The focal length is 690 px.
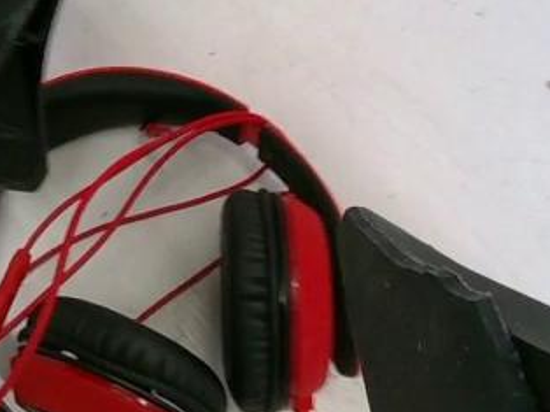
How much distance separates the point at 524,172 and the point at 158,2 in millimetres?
214

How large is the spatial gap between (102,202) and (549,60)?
9.96 inches

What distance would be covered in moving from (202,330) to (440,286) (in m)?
0.23

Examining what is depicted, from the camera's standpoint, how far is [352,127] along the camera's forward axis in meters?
0.36

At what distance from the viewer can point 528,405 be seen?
0.08 meters

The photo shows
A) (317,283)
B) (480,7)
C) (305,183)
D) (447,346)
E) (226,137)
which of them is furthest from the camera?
(480,7)

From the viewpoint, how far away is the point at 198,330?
1.053ft

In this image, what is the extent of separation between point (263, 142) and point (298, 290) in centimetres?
8.2

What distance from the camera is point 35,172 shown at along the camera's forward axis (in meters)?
0.27

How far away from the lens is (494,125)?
374mm

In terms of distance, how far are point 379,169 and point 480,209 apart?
0.05m

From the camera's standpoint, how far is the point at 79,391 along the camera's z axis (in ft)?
0.78

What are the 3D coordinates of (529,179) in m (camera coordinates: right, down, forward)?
(0.127, -0.014, 0.366)

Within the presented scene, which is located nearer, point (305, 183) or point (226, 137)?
point (305, 183)

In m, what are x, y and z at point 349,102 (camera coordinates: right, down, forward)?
(0.038, -0.055, 0.369)

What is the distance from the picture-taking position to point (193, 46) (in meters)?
0.37

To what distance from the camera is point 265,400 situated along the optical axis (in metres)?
0.27

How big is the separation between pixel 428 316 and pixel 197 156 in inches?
9.99

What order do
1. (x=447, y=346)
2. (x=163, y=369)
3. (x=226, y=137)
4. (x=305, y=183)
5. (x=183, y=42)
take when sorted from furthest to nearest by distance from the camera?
1. (x=183, y=42)
2. (x=226, y=137)
3. (x=305, y=183)
4. (x=163, y=369)
5. (x=447, y=346)

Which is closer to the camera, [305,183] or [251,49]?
[305,183]

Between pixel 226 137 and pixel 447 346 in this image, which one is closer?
pixel 447 346

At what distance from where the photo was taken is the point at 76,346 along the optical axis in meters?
0.24

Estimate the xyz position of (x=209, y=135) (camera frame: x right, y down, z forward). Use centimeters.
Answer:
(-3.4, -3.6, 35.3)
